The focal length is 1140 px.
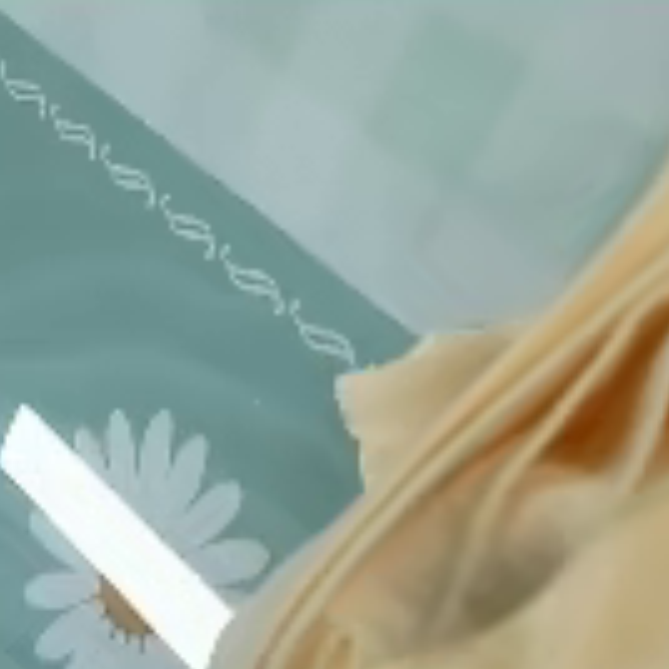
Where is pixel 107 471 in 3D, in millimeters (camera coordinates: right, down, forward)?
(-82, 49, 407)

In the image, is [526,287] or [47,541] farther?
[47,541]

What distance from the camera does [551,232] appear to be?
307mm

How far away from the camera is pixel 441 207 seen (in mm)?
328

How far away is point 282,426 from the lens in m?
0.358

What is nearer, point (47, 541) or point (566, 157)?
point (566, 157)

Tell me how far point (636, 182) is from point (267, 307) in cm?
12.1

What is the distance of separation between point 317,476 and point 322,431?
0.014m

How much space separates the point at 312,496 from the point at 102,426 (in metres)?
0.099

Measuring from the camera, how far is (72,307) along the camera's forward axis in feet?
1.377

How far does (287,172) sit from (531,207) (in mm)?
85

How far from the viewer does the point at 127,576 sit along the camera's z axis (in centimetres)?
40.0

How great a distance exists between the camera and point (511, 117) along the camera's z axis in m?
0.317

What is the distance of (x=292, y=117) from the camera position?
1.188 feet

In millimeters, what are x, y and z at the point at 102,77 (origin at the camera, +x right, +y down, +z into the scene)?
(-82, -90, 412)

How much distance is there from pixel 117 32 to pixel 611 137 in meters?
0.188

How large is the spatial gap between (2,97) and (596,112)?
0.241m

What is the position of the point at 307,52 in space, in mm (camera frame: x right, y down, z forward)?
(-9, -85, 360)

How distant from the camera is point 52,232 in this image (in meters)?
0.427

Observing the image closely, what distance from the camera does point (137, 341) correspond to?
1.310 ft
